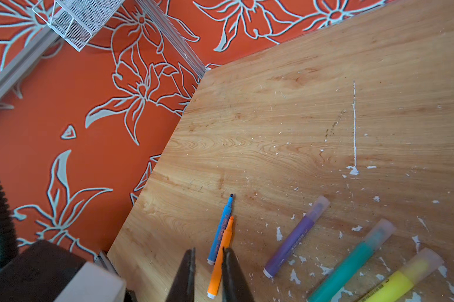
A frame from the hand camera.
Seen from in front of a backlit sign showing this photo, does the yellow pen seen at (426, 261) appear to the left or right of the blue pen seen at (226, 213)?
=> right
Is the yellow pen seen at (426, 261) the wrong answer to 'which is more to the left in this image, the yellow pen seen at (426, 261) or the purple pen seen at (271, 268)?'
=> yes
